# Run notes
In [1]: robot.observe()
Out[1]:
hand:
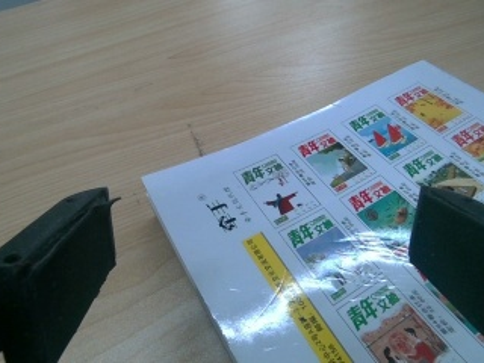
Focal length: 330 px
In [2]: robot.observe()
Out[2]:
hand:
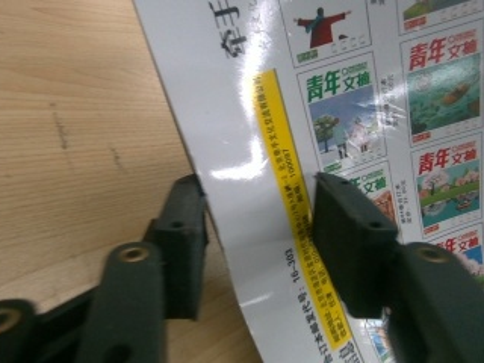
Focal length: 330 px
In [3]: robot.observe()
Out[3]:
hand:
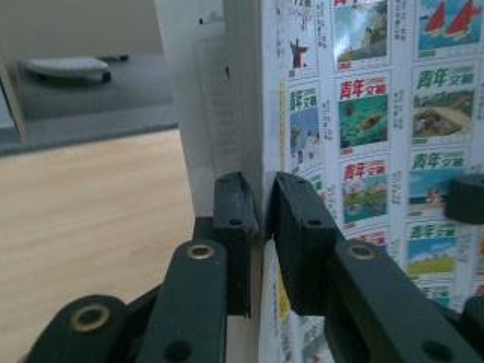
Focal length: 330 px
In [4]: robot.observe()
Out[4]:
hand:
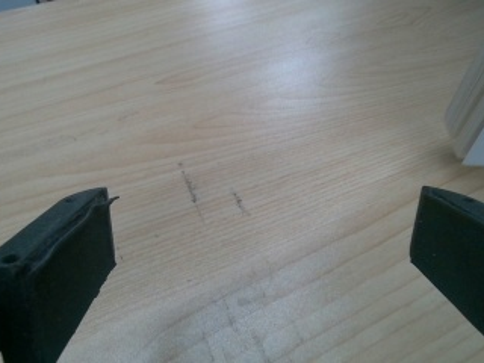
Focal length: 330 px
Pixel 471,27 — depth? 276 mm from the camera.
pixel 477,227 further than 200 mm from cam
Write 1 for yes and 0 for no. 0
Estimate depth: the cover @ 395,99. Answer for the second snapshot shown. Around 94 mm.
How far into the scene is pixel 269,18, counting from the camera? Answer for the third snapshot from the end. Roughly 86 mm from the viewpoint.
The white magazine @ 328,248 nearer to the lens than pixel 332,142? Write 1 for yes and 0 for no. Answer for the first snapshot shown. 1
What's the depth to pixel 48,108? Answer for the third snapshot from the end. Pixel 48,108 sits about 155 mm away.
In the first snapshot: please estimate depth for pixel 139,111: Estimated at 221 mm.
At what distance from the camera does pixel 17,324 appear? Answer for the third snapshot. About 222 mm from the camera.
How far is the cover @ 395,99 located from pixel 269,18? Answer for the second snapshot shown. Roughly 42 mm in a straight line.
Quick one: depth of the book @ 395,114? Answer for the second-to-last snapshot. It's 139 mm away.
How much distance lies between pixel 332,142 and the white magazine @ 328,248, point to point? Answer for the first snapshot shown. roughly 59 mm
